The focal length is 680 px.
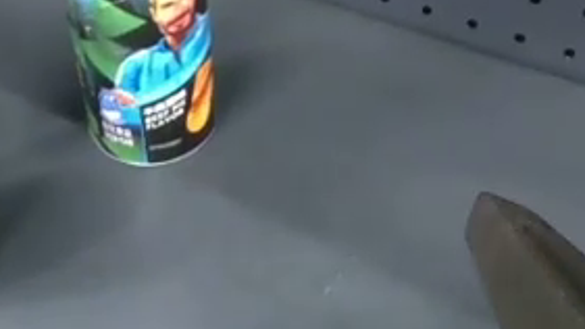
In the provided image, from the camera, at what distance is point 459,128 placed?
351 millimetres

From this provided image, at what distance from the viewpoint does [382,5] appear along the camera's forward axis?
0.400 m

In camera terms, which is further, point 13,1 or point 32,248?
point 13,1

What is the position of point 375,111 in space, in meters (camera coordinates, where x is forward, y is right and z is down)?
(0.353, 0.038, -0.025)

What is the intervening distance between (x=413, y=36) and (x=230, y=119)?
0.119m

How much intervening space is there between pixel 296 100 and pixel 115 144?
0.316ft

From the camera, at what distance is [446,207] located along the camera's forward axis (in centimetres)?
31.5

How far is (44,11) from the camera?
15.80 inches

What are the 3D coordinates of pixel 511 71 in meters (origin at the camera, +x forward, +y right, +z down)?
(0.384, 0.108, -0.046)

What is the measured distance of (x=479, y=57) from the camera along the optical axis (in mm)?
390

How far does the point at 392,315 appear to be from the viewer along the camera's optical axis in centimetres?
27.2

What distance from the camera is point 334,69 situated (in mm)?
374

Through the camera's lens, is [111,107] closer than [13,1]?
Yes

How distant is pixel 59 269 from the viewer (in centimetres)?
27.3

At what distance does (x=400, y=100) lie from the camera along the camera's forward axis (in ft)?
1.184

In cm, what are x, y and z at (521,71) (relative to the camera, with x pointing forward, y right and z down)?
(38.4, 11.3, -4.6)

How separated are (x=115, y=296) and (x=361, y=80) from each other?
0.176 metres

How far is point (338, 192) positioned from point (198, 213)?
2.48 inches

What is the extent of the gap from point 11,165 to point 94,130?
45 millimetres

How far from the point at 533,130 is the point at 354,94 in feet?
0.276
